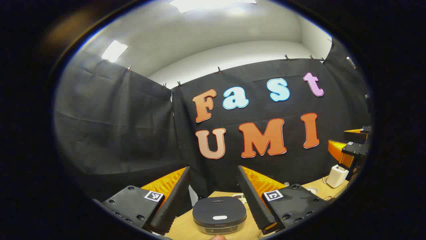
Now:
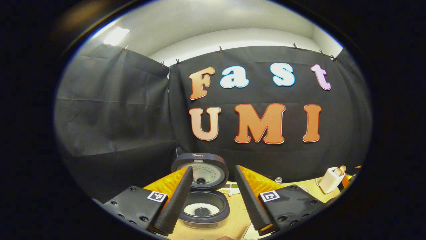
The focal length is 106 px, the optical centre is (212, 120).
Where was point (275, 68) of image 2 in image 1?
[271, 85]
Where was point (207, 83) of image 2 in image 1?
[210, 105]
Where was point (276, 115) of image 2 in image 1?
[276, 129]
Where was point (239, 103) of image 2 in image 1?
[242, 123]
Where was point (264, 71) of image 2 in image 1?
[262, 89]
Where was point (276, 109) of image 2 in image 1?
[276, 123]
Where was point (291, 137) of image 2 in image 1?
[292, 146]
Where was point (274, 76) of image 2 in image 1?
[271, 92]
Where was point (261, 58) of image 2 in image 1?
[258, 76]
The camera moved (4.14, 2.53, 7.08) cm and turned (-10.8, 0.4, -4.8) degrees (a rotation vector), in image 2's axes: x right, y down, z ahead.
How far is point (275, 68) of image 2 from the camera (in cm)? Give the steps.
Match in image 1: (271, 85)
Lens distortion: too large to triangulate
Estimated depth ≈ 66.6 cm
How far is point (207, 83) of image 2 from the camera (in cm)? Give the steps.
Match in image 1: (210, 105)
Lens distortion: too large to triangulate
Estimated depth ≈ 94.5 cm
